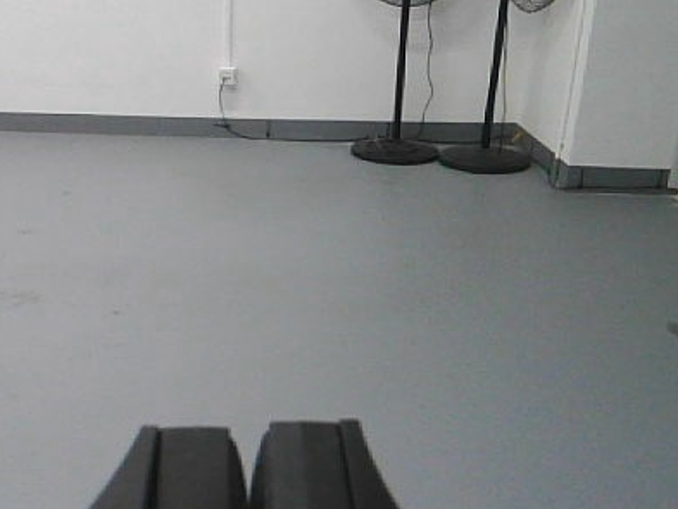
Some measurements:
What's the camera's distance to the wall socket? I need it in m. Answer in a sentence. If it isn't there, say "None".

The depth is 3.94 meters.

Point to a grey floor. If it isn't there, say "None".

(59, 271)

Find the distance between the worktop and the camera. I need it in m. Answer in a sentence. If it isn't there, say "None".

None

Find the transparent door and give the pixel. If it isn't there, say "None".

None

